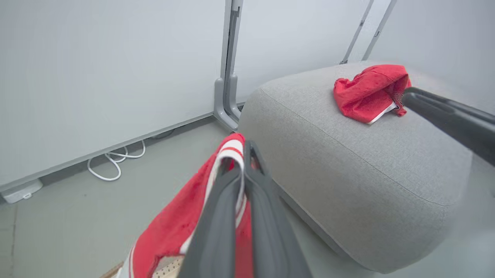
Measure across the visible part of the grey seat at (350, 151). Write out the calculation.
Physical size ≈ 52.2 cm
Edge pixels: (275, 80), (442, 239)
Apparent size = √((442 − 275)² + (239 − 80)²) = 231 px
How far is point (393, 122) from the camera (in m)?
0.445
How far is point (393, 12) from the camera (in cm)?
112.1
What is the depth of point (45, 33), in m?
0.385
